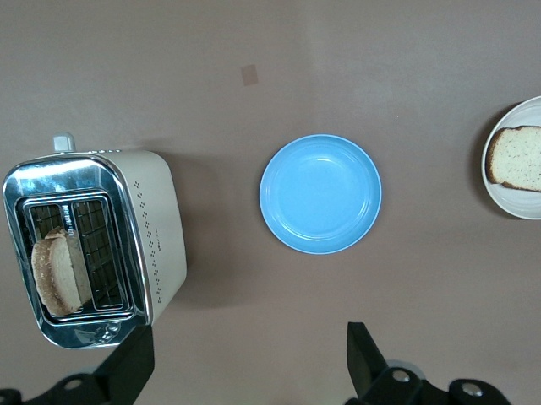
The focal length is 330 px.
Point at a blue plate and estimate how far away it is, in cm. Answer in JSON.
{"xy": [319, 191], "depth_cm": 54.7}
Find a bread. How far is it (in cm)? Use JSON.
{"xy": [513, 153], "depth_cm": 51.9}
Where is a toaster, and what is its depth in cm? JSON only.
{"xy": [110, 197], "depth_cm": 38.1}
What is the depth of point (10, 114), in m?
0.544
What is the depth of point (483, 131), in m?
0.532
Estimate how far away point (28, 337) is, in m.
0.622
